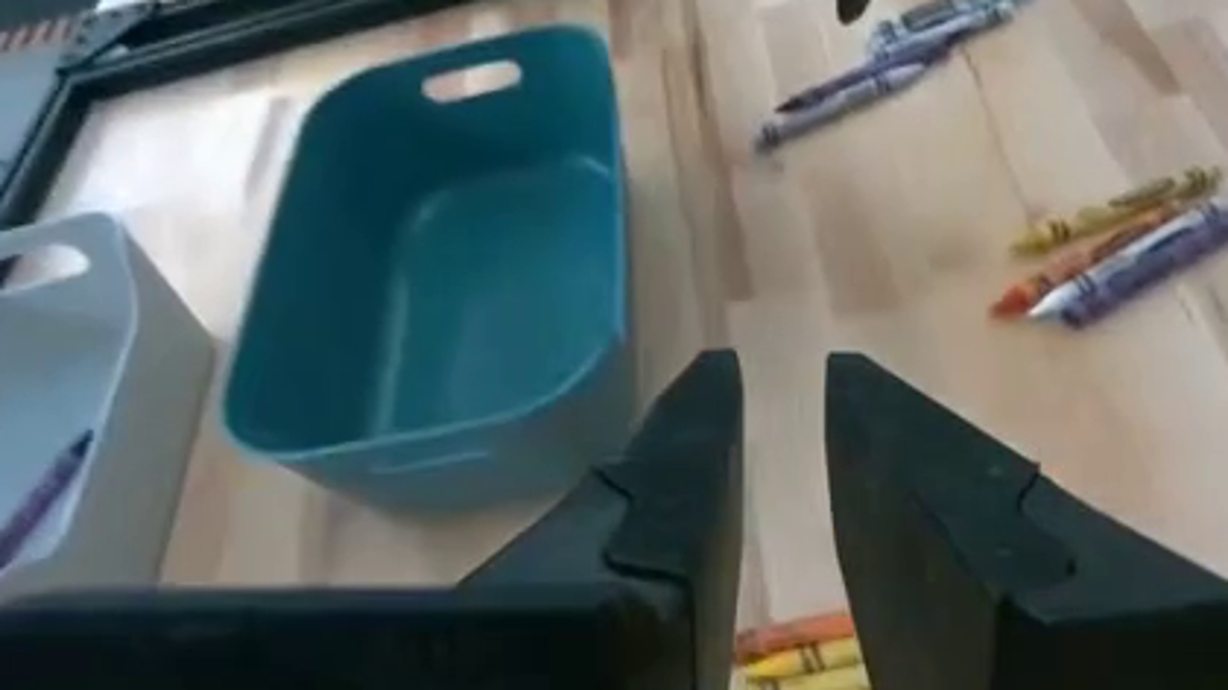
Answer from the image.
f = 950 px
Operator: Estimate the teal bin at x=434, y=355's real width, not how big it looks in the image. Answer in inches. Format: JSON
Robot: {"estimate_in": 6.0}
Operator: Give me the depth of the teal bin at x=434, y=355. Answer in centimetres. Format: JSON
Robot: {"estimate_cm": 42.0}
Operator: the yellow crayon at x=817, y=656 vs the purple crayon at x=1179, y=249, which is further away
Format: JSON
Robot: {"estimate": "purple crayon"}
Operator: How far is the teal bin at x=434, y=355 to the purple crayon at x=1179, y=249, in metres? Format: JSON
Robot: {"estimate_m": 0.313}
